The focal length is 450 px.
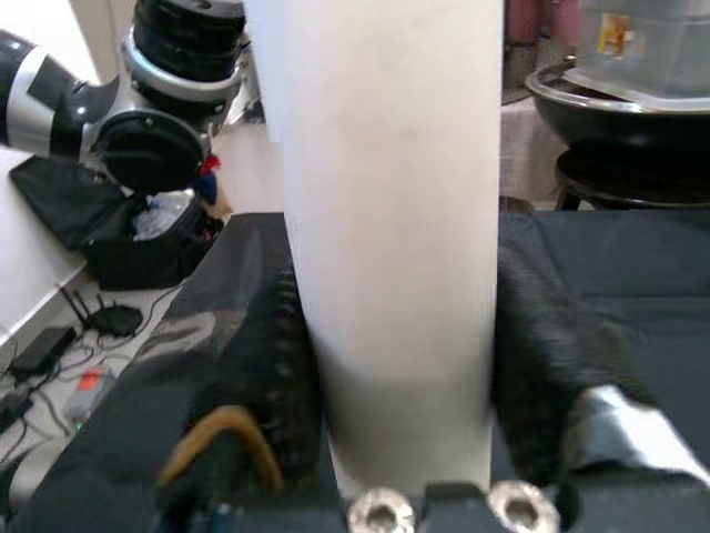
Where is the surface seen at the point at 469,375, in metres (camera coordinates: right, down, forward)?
(0.018, 0.017, 0.069)

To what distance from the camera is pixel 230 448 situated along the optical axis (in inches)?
2.61

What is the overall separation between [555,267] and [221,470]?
464mm

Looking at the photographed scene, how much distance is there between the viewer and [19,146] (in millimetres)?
294

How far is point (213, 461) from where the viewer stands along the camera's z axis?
0.065 m

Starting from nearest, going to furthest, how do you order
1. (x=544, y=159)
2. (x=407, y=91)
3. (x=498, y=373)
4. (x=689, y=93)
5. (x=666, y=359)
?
(x=407, y=91) < (x=498, y=373) < (x=666, y=359) < (x=689, y=93) < (x=544, y=159)

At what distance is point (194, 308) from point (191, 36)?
27.3 centimetres

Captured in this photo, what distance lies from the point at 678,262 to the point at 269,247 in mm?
444

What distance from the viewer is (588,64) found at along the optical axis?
0.706 m

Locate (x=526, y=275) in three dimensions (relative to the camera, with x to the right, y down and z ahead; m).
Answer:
(0.028, 0.002, 0.072)

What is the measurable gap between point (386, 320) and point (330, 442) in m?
0.036

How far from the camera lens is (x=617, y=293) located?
0.423m

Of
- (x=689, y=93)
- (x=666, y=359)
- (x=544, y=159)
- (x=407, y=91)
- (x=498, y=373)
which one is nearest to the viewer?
(x=407, y=91)

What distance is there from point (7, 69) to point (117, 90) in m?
0.063

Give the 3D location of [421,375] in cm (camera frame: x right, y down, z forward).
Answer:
(1.0, 1.6, 6.5)

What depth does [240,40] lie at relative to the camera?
10.47 inches

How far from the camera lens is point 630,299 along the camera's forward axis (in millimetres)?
414

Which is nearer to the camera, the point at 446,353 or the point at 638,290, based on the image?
the point at 446,353

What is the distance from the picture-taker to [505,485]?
0.187 ft

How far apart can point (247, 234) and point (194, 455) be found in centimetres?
51.4

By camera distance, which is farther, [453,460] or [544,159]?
[544,159]

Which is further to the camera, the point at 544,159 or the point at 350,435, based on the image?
the point at 544,159

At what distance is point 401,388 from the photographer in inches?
2.62
